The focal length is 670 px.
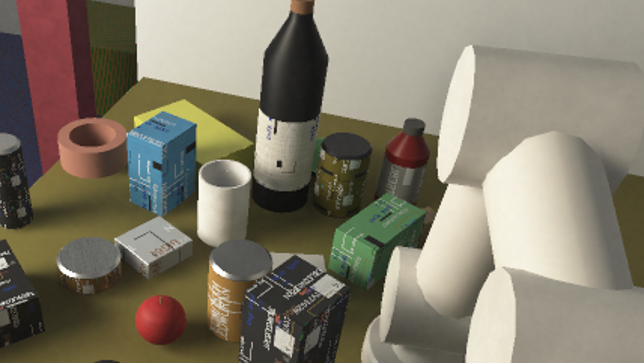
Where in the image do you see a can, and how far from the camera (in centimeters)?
[8, 181], 87.3 centimeters

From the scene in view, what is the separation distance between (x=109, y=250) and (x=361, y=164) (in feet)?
1.247

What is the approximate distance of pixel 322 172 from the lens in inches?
40.03

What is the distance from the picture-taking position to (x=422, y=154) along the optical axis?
1.031 metres

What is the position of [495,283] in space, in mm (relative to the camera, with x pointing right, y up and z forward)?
(118, -72, 487)

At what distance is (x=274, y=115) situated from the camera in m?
0.955

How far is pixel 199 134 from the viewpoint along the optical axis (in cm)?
110.7

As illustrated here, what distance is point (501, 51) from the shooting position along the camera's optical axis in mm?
547

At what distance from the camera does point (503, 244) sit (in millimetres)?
507

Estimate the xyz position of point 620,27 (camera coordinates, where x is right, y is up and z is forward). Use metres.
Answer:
(0.441, 0.224, 1.145)

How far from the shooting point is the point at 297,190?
40.47 inches

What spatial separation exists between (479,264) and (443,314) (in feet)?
0.297

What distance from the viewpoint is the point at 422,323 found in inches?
28.02
